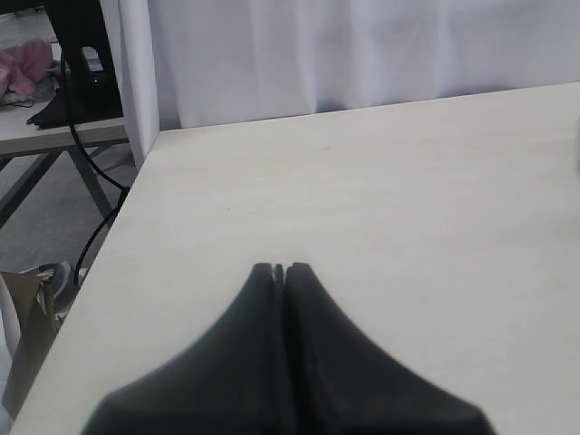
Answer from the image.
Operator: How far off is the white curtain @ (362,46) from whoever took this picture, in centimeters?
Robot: ~61.6 centimeters
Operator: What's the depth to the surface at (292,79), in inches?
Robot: ~25.2 inches
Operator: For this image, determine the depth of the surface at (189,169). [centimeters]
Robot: ~57.8 centimeters
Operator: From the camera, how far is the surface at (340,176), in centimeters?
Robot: ~51.5 centimeters
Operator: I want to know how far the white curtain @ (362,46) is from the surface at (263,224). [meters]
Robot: ~0.310 meters
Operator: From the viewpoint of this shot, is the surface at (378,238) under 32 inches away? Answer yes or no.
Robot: yes
